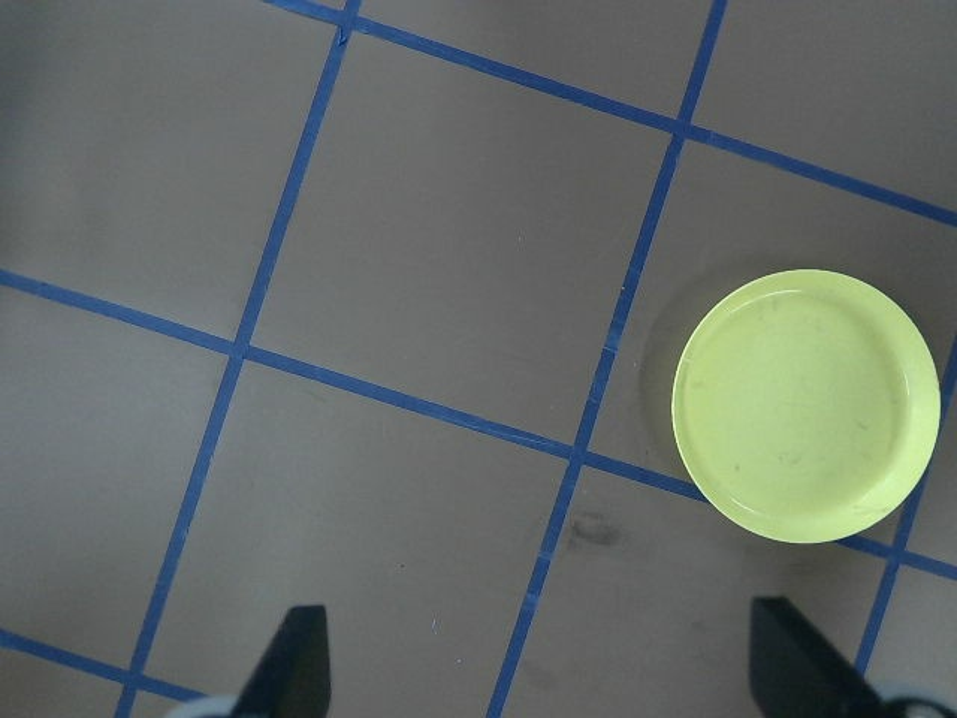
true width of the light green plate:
7 inches
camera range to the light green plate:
19 inches
